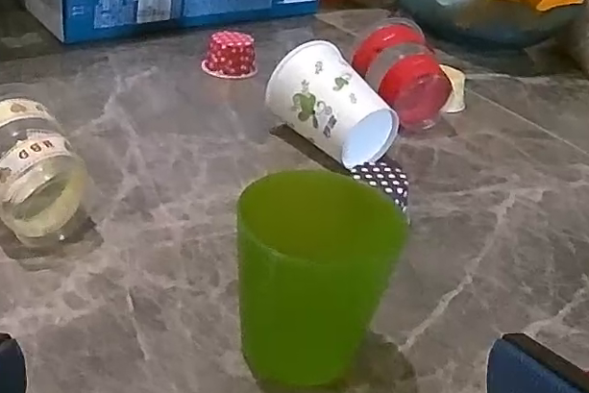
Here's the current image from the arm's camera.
Q: Grasp planning: width of the green plastic cup @ x=294, y=230? Answer in centimetres.
A: approximately 6.2 cm
Q: Which is closer to where the photo was taken from, the green plastic cup @ x=294, y=230 or the white paper cup @ x=315, y=90?
A: the green plastic cup
Q: How far are the red-lidded jar @ x=396, y=61 and the white paper cup @ x=315, y=90 from each other? Answer in centimetres.
A: approximately 10.0 cm
Q: What is the longest measurement of the green plastic cup @ x=294, y=230? Answer in centimetres.
A: approximately 9.9 cm
